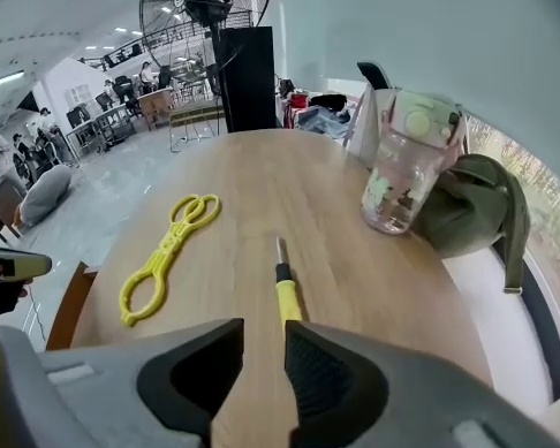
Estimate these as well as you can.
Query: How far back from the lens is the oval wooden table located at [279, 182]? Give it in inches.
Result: 12.9
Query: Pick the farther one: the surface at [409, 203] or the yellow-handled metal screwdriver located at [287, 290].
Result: surface at [409, 203]
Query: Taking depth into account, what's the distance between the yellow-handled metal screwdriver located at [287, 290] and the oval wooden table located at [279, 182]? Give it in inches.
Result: 8.7
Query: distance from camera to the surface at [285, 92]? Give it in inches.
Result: 68.2
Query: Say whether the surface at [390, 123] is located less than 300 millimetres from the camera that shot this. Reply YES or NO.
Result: YES
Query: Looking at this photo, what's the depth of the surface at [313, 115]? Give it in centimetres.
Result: 75.1
